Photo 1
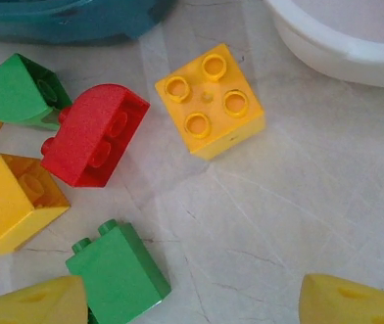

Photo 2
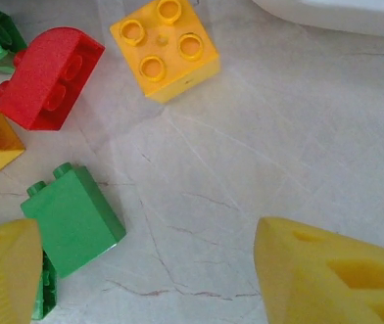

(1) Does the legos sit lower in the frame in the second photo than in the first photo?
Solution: no
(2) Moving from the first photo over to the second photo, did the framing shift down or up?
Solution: down
